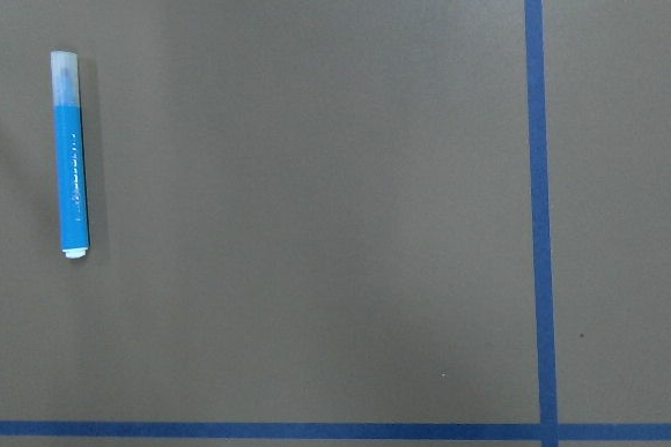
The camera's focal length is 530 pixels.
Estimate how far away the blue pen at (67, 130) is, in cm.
34.3
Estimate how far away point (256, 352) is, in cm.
33.9
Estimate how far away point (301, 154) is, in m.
0.34
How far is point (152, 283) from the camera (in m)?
0.35
